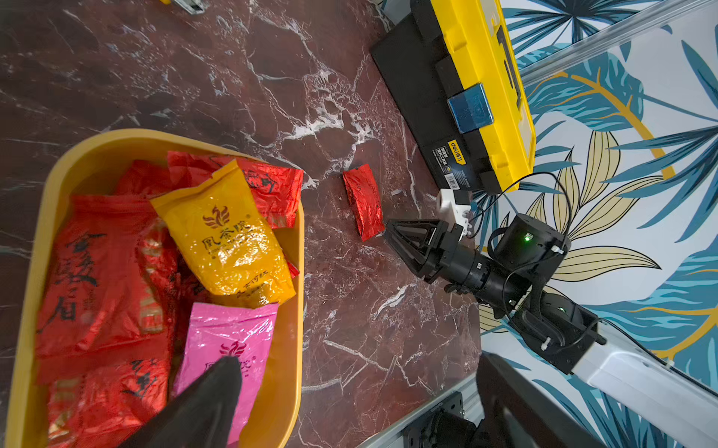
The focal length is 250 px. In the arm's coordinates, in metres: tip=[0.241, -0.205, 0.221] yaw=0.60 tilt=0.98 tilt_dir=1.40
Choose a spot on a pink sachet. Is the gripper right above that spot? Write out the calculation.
Pink sachet: at (228, 337)
Where the gripper would land: (239, 323)
Gap right in the image ≈ -0.006 m
Gap up in the image ≈ -0.008 m
Image right, in the arm's axes = (cos(yaw), sin(yaw)) = (cos(0.60), sin(0.60)) = (0.825, 0.565)
Image up, in the arm's axes = (-sin(yaw), cos(yaw)) = (-0.565, 0.825)
Move = gap right × image right + gap up × image up = -0.006 × (0.825, 0.565) + (-0.008) × (-0.565, 0.825) = (0.000, -0.010) m
New position = tip + move = (0.241, -0.205) + (0.000, -0.010) = (0.241, -0.215) m
Length of the move = √(0.000² + (-0.010)²) = 0.010 m
Lined up (within 0.02 m)? 0.010 < 0.02, so yes
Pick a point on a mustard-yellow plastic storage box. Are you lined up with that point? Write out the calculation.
Mustard-yellow plastic storage box: at (96, 159)
Where the gripper would land: (239, 323)
Gap right in the image ≈ -0.080 m
Gap up in the image ≈ 0.101 m
Image right, in the arm's axes = (cos(yaw), sin(yaw)) = (cos(0.60), sin(0.60)) = (0.825, 0.565)
Image up, in the arm's axes = (-sin(yaw), cos(yaw)) = (-0.565, 0.825)
Move = gap right × image right + gap up × image up = -0.080 × (0.825, 0.565) + 0.101 × (-0.565, 0.825) = (-0.123, 0.038) m
New position = tip + move = (0.241, -0.205) + (-0.123, 0.038) = (0.118, -0.167) m
Length of the move = √((-0.123)² + 0.038²) = 0.129 m
Lined up (within 0.02 m)? 0.129 ≥ 0.02, so no
